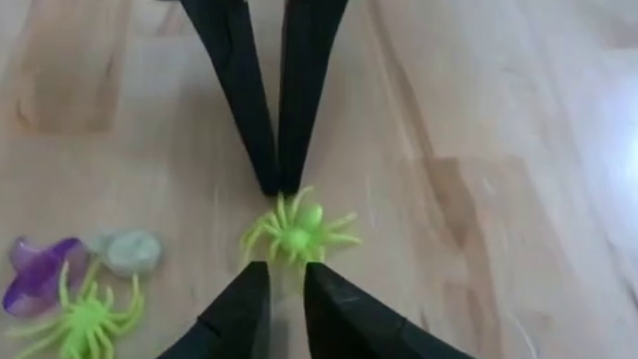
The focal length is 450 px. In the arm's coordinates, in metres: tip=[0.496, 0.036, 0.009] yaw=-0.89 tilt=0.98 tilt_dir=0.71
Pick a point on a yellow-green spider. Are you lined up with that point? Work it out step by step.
Yellow-green spider: pixel (298, 230)
Going straight down, the gripper lands at: (296, 300)
Offset right in the image ≈ 0.002 m
Offset up in the image ≈ 0.019 m
Image right, in the arm's axes = (cos(yaw), sin(yaw)) = (cos(-0.89), sin(-0.89)) = (0.629, -0.777)
Image up, in the arm's axes = (-sin(yaw), cos(yaw)) = (0.777, 0.629)
Move = offset right × image right + offset up × image up = 0.002 × (0.629, -0.777) + 0.019 × (0.777, 0.629) = (0.016, 0.010) m
Goal = tip + move = (0.496, 0.036) + (0.016, 0.010) = (0.512, 0.046) m
Distance to move = √(0.016² + 0.010²) = 0.019 m
Lined up (within 0.02 m)? 0.019 < 0.02, so yes
